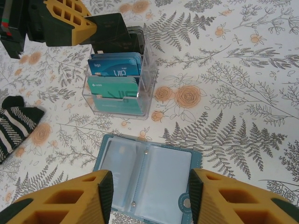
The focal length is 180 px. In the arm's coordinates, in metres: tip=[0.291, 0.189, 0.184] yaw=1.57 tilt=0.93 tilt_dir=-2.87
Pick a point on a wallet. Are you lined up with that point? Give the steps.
Wallet: at (161, 170)
Where the gripper would land if lowered vertically: (194, 187)
Offset right in the picture ≈ -0.043 m
Offset up in the picture ≈ 0.023 m
Picture right, in the arm's axes = (cos(yaw), sin(yaw)) = (cos(1.57), sin(1.57)) = (0.001, 1.000)
Picture up, in the arm's axes = (-sin(yaw), cos(yaw)) = (-1.000, 0.001)
Move = offset right × picture right + offset up × picture up = -0.043 × (0.001, 1.000) + 0.023 × (-1.000, 0.001) = (-0.023, -0.043) m
New position = tip + move = (0.291, 0.189) + (-0.023, -0.043) = (0.268, 0.146) m
Length of the move = √((-0.023)² + (-0.043)²) = 0.049 m
Lined up (within 0.02 m)? 0.049 ≥ 0.02, so no
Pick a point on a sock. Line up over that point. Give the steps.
Sock: at (16, 123)
Where the gripper would land if lowered vertically: (194, 187)
Offset right in the picture ≈ -0.347 m
Offset up in the picture ≈ 0.125 m
Picture right, in the arm's axes = (cos(yaw), sin(yaw)) = (cos(1.57), sin(1.57)) = (0.001, 1.000)
Picture up, in the arm's axes = (-sin(yaw), cos(yaw)) = (-1.000, 0.001)
Move = offset right × picture right + offset up × picture up = -0.347 × (0.001, 1.000) + 0.125 × (-1.000, 0.001) = (-0.125, -0.347) m
New position = tip + move = (0.291, 0.189) + (-0.125, -0.347) = (0.166, -0.158) m
Length of the move = √((-0.125)² + (-0.347)²) = 0.369 m
Already lined up (within 0.02 m)? 0.369 ≥ 0.02, so no
